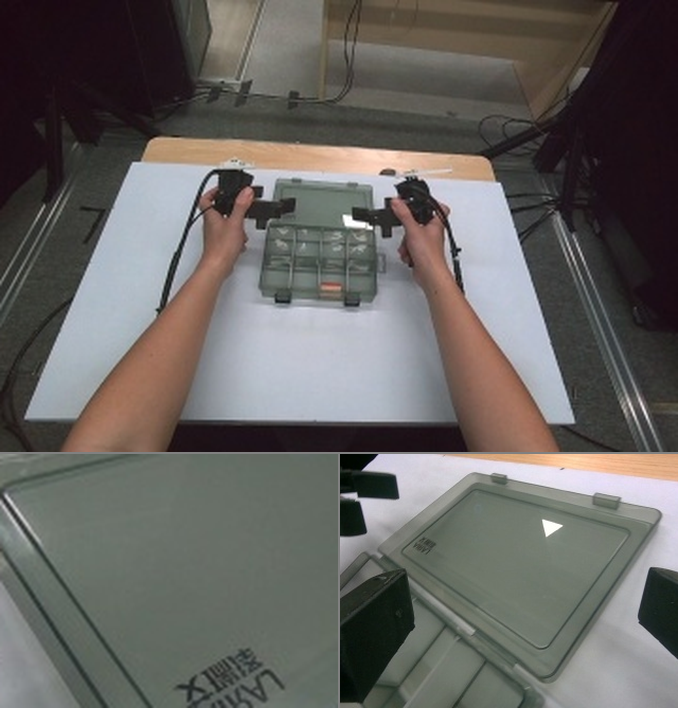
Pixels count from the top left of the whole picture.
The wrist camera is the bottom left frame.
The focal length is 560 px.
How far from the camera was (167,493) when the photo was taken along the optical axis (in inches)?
7.61

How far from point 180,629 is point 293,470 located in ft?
0.317

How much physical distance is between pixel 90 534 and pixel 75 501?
0.013 metres

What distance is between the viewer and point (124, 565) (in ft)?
0.560

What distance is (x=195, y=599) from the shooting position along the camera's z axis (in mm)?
172

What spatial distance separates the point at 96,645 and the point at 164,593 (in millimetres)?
30

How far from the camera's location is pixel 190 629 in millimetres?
163

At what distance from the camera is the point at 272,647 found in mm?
168

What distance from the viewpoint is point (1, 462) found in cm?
17.4

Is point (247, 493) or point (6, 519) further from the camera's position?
point (247, 493)

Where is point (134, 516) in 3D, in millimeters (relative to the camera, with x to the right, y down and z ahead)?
(-11, -21, 183)

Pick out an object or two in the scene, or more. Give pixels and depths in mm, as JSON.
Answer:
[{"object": "lid", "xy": [237, 562], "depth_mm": 187}]

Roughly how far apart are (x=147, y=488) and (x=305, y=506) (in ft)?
0.211

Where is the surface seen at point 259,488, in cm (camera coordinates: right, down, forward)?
(3.5, -3.5, 21.1)

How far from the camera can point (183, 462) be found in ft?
0.671

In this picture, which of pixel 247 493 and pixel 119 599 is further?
pixel 247 493

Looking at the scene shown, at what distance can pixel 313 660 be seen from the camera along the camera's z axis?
0.553 ft
